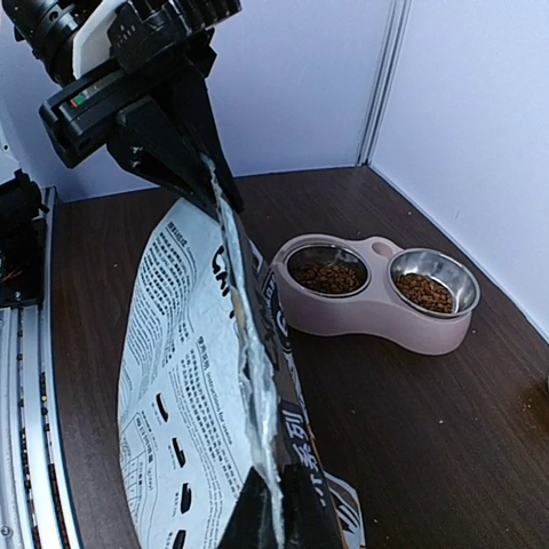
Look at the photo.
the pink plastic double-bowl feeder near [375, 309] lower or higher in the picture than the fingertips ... higher
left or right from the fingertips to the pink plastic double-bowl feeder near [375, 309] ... right
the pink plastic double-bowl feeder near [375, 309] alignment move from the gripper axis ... right 5.1 inches, then down 6.0 inches
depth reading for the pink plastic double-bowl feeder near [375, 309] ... 19.2 inches
